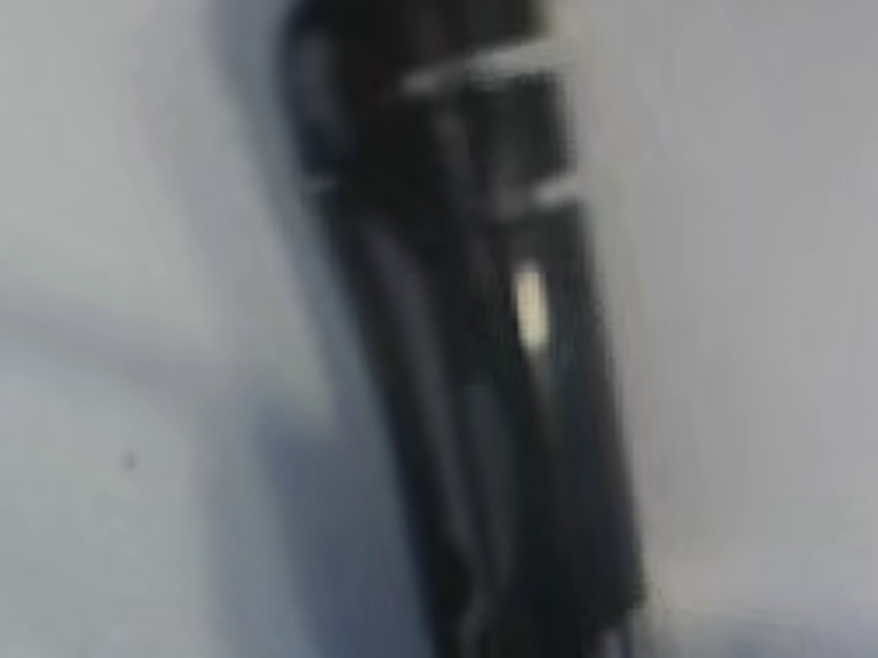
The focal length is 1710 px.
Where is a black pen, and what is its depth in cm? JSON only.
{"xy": [418, 64], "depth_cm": 9.5}
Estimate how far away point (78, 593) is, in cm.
10.8
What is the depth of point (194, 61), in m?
0.098
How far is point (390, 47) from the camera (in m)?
0.095
